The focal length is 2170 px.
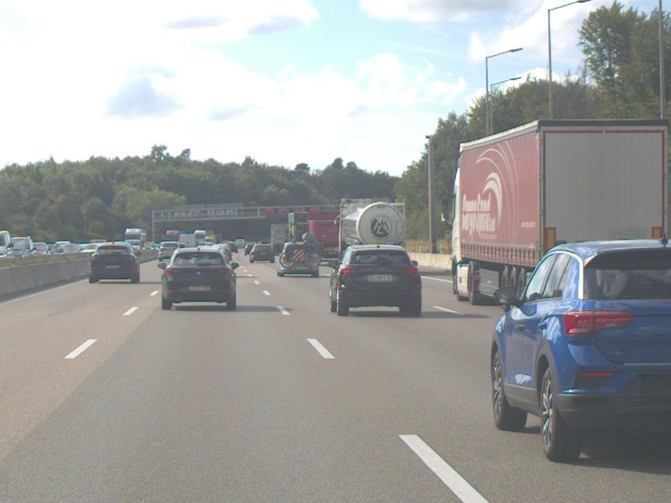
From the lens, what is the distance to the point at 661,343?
1326 centimetres

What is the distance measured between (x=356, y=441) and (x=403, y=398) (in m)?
4.54

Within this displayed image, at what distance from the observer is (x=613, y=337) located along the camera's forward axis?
13.7 m

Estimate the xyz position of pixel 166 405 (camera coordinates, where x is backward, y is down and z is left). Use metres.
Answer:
(-20.21, 1.43, 1.58)

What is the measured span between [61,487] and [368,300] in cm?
3109

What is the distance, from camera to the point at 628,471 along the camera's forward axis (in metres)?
13.7

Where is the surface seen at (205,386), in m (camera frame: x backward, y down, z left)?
(-22.91, 1.43, 1.38)

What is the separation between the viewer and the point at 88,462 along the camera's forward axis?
1502 centimetres

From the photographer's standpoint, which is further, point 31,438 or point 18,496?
point 31,438

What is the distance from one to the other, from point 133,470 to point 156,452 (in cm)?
115

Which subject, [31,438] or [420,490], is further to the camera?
[31,438]

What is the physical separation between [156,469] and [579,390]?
302cm

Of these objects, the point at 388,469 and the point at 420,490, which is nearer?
the point at 420,490

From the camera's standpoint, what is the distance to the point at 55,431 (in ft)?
57.8

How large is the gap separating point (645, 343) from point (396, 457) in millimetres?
2761

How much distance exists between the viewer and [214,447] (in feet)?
53.3

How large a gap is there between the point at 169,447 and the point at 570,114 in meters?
26.4

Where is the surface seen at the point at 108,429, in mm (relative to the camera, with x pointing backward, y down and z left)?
(-17761, 1457, 1865)

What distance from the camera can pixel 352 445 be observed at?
16.5 m

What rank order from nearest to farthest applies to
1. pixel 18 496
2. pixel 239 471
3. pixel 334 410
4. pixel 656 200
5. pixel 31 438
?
pixel 18 496 → pixel 239 471 → pixel 31 438 → pixel 334 410 → pixel 656 200

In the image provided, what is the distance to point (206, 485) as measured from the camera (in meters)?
13.7

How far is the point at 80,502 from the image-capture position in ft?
41.9

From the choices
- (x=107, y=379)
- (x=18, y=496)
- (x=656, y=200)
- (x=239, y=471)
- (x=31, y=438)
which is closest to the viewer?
(x=18, y=496)
